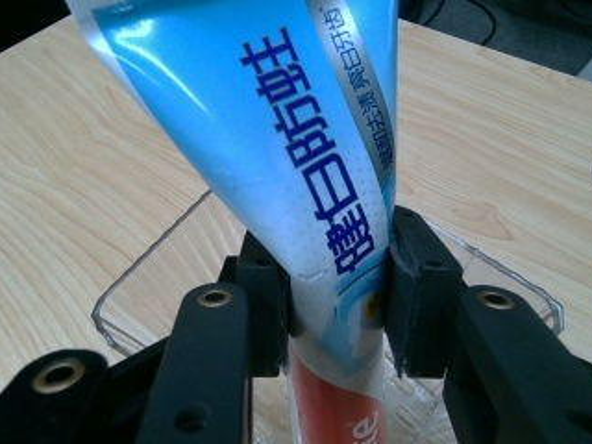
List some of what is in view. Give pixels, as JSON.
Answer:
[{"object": "clear plastic box", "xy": [150, 269]}]

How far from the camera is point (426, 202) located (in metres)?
0.264

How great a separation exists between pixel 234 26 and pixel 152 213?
0.233 meters

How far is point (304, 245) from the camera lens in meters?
0.078

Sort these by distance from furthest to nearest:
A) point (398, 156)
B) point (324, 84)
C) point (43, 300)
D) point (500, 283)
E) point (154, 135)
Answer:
point (154, 135)
point (398, 156)
point (43, 300)
point (500, 283)
point (324, 84)

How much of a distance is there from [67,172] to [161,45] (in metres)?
0.290

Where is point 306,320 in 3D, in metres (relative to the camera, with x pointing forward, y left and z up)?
(0.086, -0.002, -0.021)

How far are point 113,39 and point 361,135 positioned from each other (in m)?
0.046

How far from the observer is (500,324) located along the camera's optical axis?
6.5 centimetres

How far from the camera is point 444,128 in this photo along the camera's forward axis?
300mm

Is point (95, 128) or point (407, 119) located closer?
point (407, 119)

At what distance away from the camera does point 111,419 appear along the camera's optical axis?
2.39 inches

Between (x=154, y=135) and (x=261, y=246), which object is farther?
(x=154, y=135)

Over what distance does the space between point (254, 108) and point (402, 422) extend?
182 millimetres

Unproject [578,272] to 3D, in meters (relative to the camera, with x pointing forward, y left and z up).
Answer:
(0.228, -0.162, -0.029)

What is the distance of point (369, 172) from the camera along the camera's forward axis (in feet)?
0.264

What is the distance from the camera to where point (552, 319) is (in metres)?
0.214

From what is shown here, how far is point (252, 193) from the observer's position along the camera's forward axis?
73 millimetres
